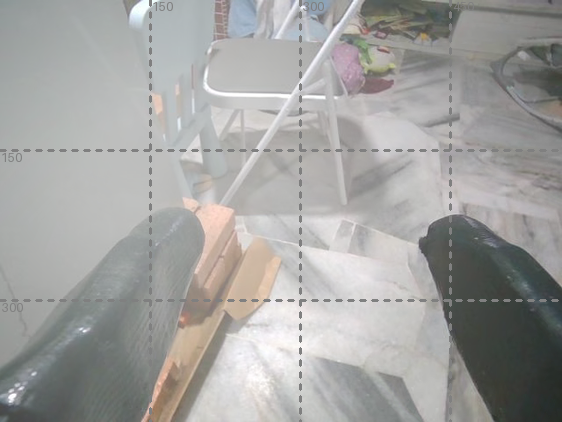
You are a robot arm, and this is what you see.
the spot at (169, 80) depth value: 80.7 centimetres.
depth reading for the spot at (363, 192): 123.2 centimetres.
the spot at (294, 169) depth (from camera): 131.1 centimetres.
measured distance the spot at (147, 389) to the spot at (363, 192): 120.4 centimetres.
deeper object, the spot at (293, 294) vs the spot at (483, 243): The spot at (293, 294).
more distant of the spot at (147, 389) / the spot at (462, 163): The spot at (462, 163).
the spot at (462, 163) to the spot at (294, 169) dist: 64.6 centimetres.
